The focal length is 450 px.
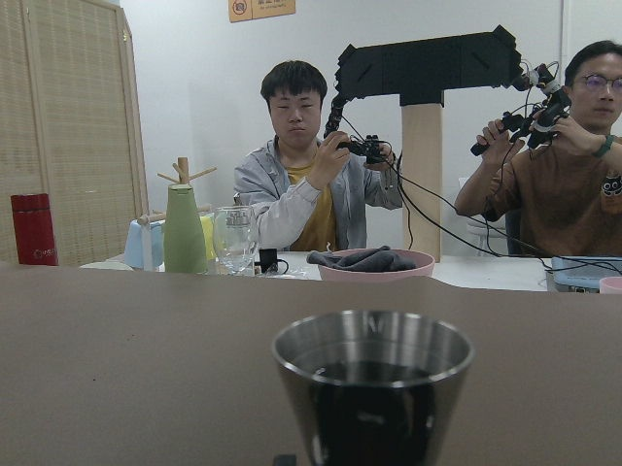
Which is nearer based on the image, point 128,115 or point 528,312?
point 528,312

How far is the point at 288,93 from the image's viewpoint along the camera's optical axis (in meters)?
1.229

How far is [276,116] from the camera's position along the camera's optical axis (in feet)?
4.213

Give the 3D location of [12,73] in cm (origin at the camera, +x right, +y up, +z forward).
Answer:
(-99.9, 54.2, 149.8)

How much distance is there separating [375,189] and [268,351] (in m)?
1.056

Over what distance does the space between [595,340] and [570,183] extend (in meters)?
1.115

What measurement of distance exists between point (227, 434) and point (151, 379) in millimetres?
105

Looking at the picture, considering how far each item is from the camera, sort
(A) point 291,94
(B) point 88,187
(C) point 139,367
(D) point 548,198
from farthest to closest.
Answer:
(B) point 88,187 → (D) point 548,198 → (A) point 291,94 → (C) point 139,367

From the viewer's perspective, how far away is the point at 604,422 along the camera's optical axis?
0.872ft

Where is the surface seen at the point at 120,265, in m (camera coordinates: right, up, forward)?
(-0.387, -0.060, 0.913)

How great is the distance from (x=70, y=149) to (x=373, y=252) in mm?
1422

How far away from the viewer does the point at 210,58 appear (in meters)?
2.582

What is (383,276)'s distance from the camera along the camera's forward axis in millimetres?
665

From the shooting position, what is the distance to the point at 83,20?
1.737 m

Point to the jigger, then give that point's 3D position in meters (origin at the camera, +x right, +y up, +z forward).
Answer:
[372,388], at (0.012, -0.029, 0.086)

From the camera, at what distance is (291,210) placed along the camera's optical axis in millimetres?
1205

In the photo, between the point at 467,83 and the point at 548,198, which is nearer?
the point at 467,83

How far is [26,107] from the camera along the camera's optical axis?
5.077 ft
